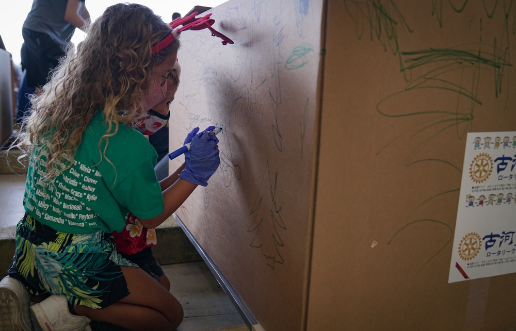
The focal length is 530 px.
Operator: Looking at the picture, what's the actual width of the blue latex glove in cm? Roughly is fine.
Robot: Around 7 centimetres across.
Operator: Distance of the floral print shorts at 69,264 relative to the red headband at 189,26 in cm? Roughly is fine.
Robot: About 54 centimetres apart.
